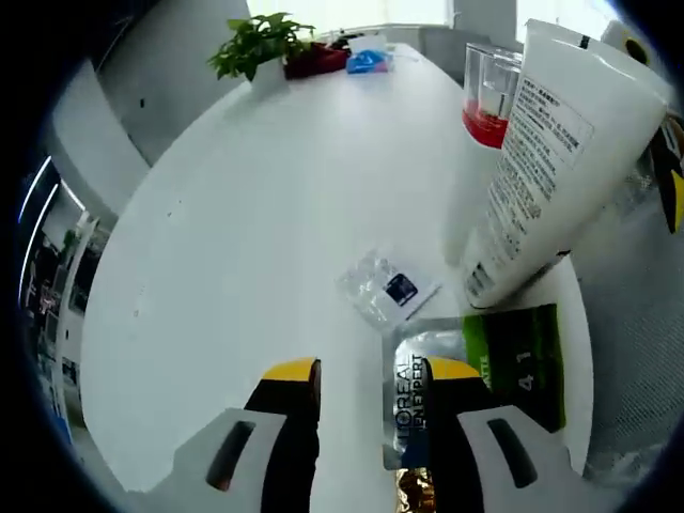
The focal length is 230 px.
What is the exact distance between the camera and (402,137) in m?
0.288

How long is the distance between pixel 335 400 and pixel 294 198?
0.721ft

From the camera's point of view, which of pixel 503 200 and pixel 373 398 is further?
pixel 373 398

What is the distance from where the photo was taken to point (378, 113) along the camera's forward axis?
1.109 ft

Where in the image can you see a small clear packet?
(387, 289)

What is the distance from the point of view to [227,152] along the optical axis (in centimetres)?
37.5

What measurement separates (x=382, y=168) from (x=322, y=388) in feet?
0.795

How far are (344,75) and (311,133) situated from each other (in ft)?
1.386

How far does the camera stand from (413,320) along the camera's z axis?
0.168 m

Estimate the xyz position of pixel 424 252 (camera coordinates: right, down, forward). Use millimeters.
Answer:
(54, -10, 195)

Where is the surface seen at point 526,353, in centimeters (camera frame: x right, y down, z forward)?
(12.9, 7.1, 13.5)

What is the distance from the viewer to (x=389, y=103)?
0.360 m

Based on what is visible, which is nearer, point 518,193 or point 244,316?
point 518,193

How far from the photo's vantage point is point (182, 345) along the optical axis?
183 millimetres

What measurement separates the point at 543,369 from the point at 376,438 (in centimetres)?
14.3

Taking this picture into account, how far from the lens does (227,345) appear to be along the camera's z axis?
0.586 feet

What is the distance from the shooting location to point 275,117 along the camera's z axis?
1.374 ft

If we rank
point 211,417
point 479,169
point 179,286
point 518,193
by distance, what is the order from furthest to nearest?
1. point 179,286
2. point 211,417
3. point 479,169
4. point 518,193
